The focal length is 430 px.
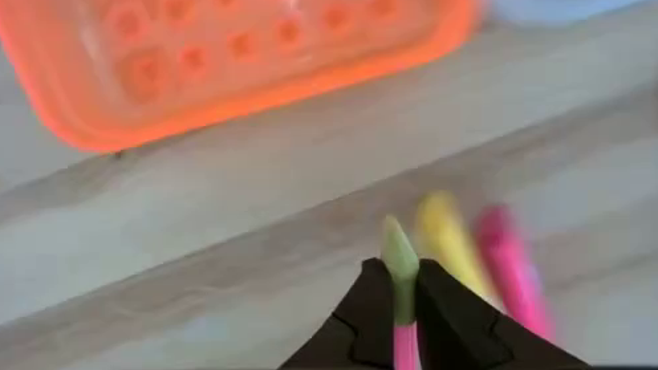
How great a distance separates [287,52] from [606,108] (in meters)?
0.12

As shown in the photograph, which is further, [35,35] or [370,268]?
[35,35]

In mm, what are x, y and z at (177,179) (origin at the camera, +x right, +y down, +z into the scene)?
(-58, -2, 169)

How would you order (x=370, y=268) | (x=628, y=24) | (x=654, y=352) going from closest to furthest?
(x=370, y=268) → (x=628, y=24) → (x=654, y=352)

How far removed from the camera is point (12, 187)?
17.1cm

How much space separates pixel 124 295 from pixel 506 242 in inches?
6.14

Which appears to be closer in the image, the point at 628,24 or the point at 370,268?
the point at 370,268

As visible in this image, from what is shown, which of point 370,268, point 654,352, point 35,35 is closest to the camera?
point 370,268

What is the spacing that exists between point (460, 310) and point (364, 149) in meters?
0.10

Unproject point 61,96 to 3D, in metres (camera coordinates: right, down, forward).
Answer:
(-0.078, -0.026, 0.131)

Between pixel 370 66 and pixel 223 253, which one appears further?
pixel 223 253

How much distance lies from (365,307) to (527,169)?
117 millimetres

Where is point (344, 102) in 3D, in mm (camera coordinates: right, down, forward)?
(6, -30, 161)

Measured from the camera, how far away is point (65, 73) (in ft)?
0.44

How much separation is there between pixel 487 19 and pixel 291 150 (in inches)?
3.39

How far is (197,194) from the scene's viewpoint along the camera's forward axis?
0.17m

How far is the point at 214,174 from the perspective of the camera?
0.17 metres

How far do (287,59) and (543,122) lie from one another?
3.92 inches

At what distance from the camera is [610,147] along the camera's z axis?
0.16m

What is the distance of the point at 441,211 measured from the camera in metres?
0.16

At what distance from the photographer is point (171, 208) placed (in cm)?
17.1

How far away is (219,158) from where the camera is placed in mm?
167

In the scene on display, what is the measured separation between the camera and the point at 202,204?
0.17m
